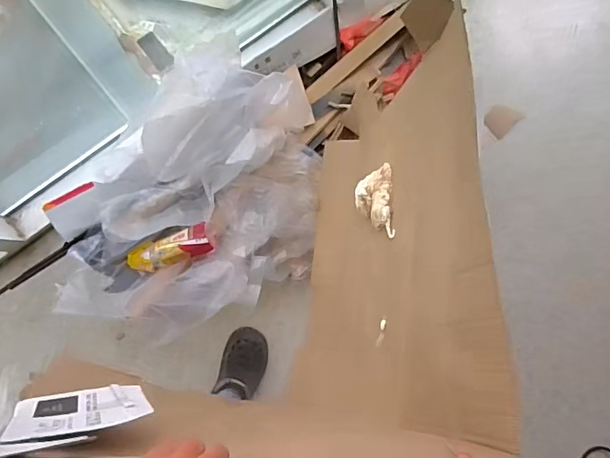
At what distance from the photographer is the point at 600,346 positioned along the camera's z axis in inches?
56.60

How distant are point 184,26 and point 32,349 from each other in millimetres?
995

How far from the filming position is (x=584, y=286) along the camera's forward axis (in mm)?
1484

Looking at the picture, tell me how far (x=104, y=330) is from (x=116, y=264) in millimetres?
216

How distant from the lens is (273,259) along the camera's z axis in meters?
1.199

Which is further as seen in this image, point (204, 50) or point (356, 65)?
point (356, 65)

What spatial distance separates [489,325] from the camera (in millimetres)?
578

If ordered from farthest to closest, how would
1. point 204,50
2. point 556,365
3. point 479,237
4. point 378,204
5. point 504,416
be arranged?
point 556,365, point 204,50, point 378,204, point 479,237, point 504,416

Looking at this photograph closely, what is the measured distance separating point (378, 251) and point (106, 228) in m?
0.646

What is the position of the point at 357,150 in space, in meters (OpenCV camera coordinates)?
(0.134, -0.200, 1.213)

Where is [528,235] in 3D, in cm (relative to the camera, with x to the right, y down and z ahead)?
(69.6, 1.9, 147.7)

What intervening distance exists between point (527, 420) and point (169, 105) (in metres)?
1.376

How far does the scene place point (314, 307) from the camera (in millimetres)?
1157

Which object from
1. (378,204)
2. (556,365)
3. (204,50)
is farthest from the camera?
(556,365)

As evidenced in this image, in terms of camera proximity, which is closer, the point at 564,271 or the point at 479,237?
the point at 479,237

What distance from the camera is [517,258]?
147.6 centimetres

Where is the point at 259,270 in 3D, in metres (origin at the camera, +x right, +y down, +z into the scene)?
(-0.113, 0.103, 1.180)

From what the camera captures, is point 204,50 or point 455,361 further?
point 204,50

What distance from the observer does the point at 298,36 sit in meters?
1.262

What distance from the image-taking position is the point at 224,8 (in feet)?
4.666

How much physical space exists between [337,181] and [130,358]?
0.719m

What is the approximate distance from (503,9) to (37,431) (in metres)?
1.589

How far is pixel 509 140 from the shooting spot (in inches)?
57.34
